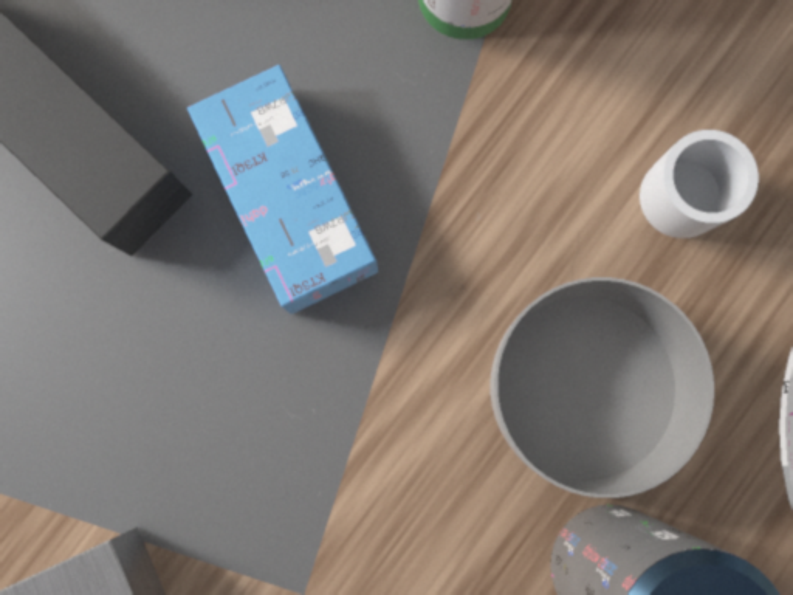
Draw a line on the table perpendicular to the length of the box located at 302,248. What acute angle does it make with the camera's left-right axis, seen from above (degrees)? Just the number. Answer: 25
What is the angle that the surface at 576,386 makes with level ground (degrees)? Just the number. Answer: 0
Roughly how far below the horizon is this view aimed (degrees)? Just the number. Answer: 84
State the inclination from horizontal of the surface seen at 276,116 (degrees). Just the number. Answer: 0
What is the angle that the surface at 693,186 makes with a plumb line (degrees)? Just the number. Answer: 90
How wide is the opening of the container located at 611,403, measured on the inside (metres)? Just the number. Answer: 0.09
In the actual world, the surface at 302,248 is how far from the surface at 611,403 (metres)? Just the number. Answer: 0.15
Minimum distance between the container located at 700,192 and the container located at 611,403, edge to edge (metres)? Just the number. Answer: 0.04
